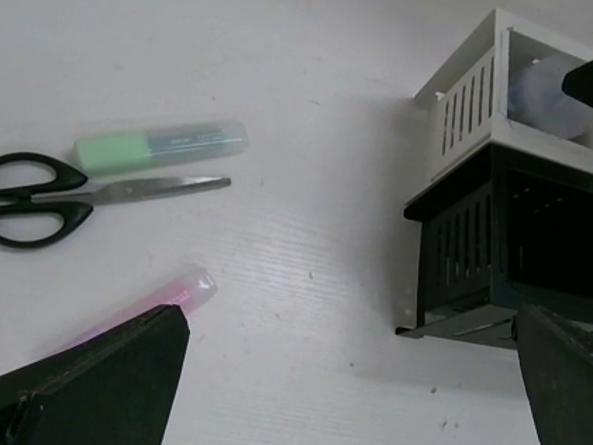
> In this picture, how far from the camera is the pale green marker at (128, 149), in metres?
approximately 0.372 metres
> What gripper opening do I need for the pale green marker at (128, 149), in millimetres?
approximately 27 millimetres
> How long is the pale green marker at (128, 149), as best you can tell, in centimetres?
approximately 11.8 centimetres
